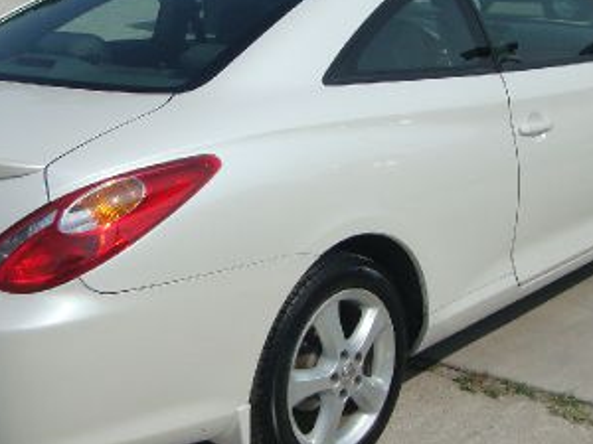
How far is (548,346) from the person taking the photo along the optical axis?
454 cm

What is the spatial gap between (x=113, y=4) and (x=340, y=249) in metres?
1.45

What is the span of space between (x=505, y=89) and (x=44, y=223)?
1.89m

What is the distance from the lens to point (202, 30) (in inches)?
147

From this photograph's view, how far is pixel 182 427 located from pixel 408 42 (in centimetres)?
153

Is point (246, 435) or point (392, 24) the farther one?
point (392, 24)

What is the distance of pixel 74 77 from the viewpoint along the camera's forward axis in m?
3.57

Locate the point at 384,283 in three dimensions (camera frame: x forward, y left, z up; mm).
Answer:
(3587, -257, -180)

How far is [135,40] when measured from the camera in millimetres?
3842

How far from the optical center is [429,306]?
12.6ft

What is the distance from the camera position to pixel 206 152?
3.08 meters

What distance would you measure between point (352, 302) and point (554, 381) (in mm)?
1021

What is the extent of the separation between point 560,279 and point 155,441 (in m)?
2.46

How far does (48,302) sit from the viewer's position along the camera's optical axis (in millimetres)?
2809

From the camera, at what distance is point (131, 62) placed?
12.0 feet

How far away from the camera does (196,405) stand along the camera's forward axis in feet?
10.1

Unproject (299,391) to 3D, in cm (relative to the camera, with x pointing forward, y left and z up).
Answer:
(338, -1, -47)

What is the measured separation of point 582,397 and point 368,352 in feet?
2.89

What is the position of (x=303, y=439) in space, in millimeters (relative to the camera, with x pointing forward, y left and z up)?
(3394, -17, -605)
